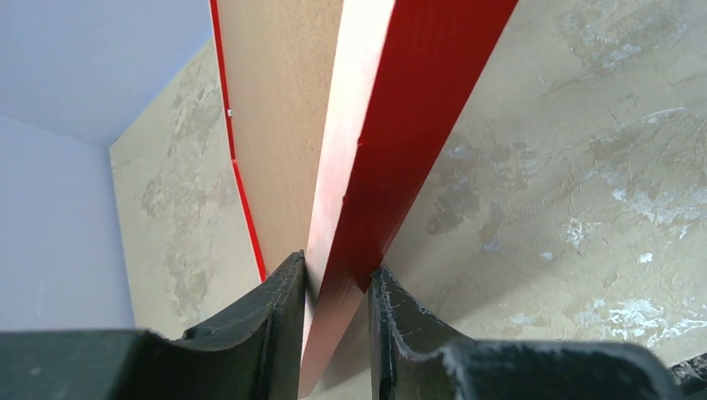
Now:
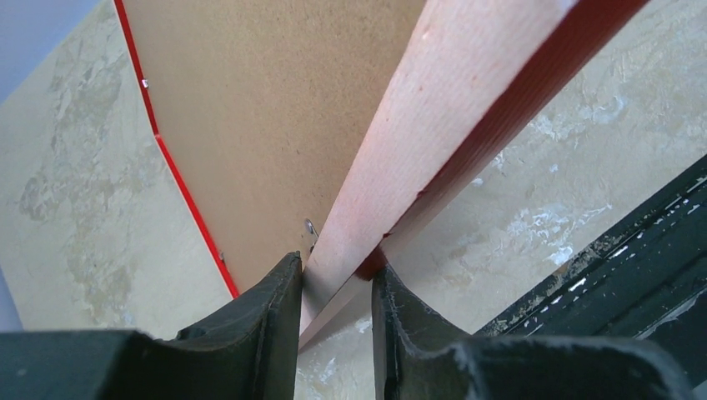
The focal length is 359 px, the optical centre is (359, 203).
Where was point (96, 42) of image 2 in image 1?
[210, 67]
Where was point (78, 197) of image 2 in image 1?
[180, 202]
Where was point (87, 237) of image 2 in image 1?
[182, 238]
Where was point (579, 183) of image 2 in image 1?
[679, 283]
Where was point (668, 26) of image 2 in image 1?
out of view
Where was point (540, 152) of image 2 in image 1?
[631, 235]
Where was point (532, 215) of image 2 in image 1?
[608, 308]
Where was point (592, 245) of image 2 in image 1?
[691, 360]
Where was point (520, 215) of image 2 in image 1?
[593, 305]
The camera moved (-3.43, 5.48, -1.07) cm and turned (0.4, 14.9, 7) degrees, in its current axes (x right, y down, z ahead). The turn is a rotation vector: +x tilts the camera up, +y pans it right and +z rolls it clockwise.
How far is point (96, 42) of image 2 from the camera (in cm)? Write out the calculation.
Match in image 1: (210, 67)
Lens distortion: small
Corrected for the turn = (210, 67) rotated by (-0.4, -14.9, -7) degrees = (66, 76)
Parallax in y = 76 - 42 = 34 px
Pixels from centre = 76 - 203 = -127 px
Depth = (focal length * move down - pixels from centre * move ahead) / parallax = (359 * 5.48 - (-127) * (-1.07)) / 34 = (1967.32 - 135.89) / 34 = 1831.43 / 34 = 53.9 cm
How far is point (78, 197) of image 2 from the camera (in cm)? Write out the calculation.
Match in image 1: (180, 202)
Lens distortion: small
Corrected for the turn = (180, 202) rotated by (-0.4, -14.9, -7) degrees = (44, 237)
Parallax in y = 237 - 197 = 40 px
Pixels from centre = 237 - 203 = 34 px
Depth = (focal length * move down - pixels from centre * move ahead) / parallax = (359 * 5.48 - 34 * (-1.07)) / 40 = (1967.32 - (-36.38)) / 40 = 2003.7 / 40 = 50.1 cm
